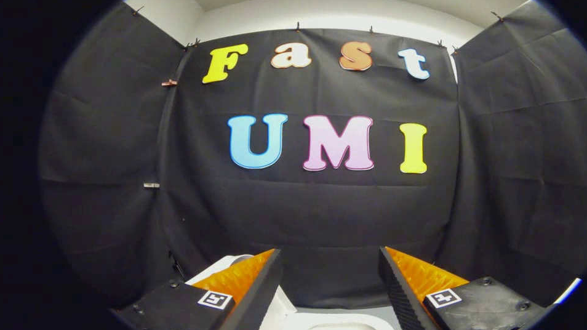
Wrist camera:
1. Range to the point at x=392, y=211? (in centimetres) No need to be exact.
It's about 92 centimetres away.
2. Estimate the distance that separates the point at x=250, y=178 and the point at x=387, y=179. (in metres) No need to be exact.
0.71 metres or so.
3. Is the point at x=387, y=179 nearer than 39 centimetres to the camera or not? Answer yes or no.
No
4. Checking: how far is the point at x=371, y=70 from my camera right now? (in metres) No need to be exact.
Roughly 1.02 metres from the viewpoint.
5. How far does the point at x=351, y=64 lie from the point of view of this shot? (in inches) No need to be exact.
Close to 41 inches.
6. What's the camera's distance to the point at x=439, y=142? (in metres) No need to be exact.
0.92 metres from the camera.
